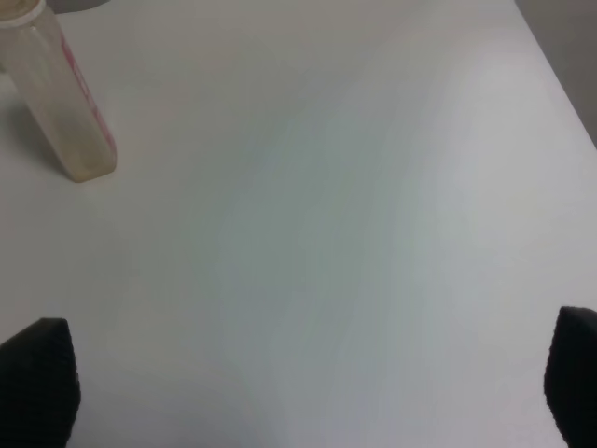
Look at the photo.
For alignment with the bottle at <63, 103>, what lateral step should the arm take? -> Left by 6.2 in.
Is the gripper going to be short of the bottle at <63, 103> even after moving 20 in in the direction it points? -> No.
